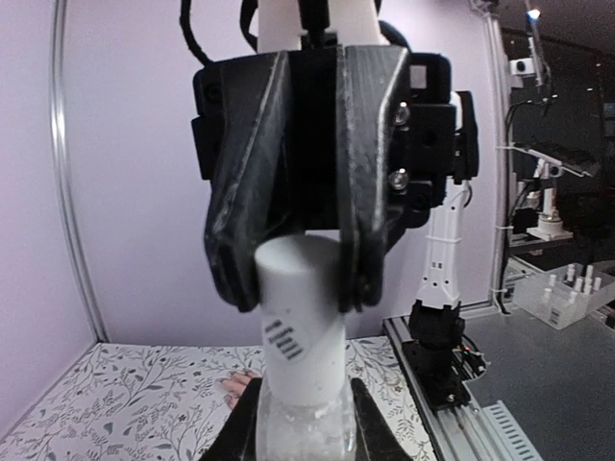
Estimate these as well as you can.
Taking point column 572, row 162 as the reference, how far behind it is point column 459, row 264 in depth?
Point column 459, row 264 sits deeper in the scene than point column 572, row 162, by 174mm.
Along the camera's optical axis, how much farther is point column 255, row 327 than point column 201, row 407?
In this image, point column 255, row 327 is behind point column 201, row 407 by roughly 250mm.
Is the camera more than 200mm away from point column 479, row 378? (yes/no)
yes
Camera-to-point column 486, row 278 range?
The camera is separated from point column 486, row 278 by 703mm.
distance from camera to point column 462, row 22?
The depth of point column 462, row 22 is 575mm.
Can you measure point column 459, row 264 to point column 572, row 162?
Measured point to point, point column 459, row 264 and point column 572, row 162 are 350mm apart.
